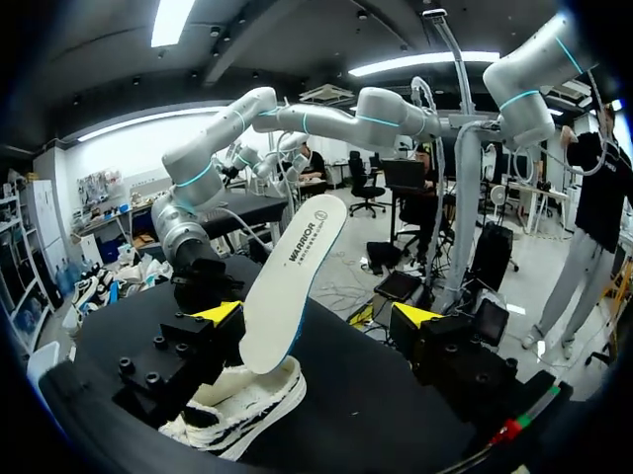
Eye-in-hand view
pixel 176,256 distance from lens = 0.30 metres
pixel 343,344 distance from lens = 0.33 metres
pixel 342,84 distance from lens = 4.13 metres
